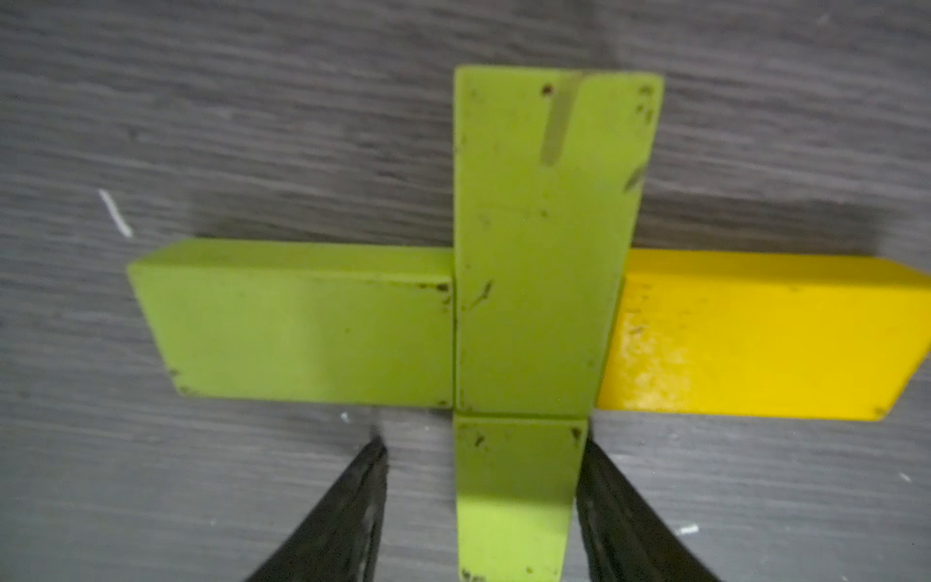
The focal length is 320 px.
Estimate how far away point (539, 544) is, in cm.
8.5
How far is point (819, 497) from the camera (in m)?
0.098
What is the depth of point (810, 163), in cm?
6.1
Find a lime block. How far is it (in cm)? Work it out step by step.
Location: (517, 493)
Opposite edges: (457, 498), (574, 502)
Span in the image = √((574 − 457)² + (502 − 498)²) = 117 px
Physical span ≈ 2.8 cm
Distance from the camera = focal length × physical span ÷ span in the image = 320 × 2.8 ÷ 117 = 7.7 cm
